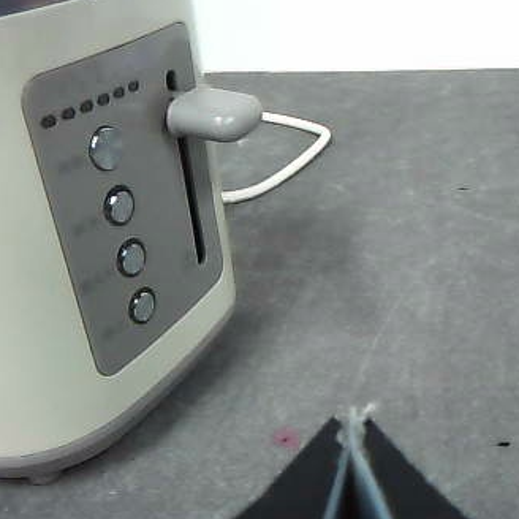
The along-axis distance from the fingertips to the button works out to 0.12 m.
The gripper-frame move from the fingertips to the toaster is 0.10 m left, 0.02 m up and 0.09 m forward.
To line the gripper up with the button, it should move 0.08 m left and 0.03 m up.
